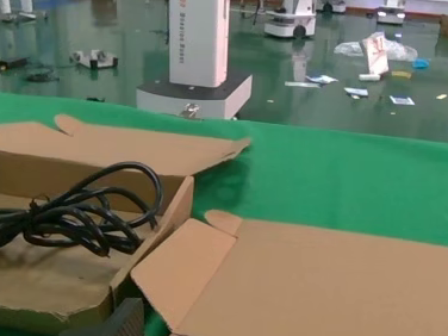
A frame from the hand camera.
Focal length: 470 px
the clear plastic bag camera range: 487.2 centimeters.
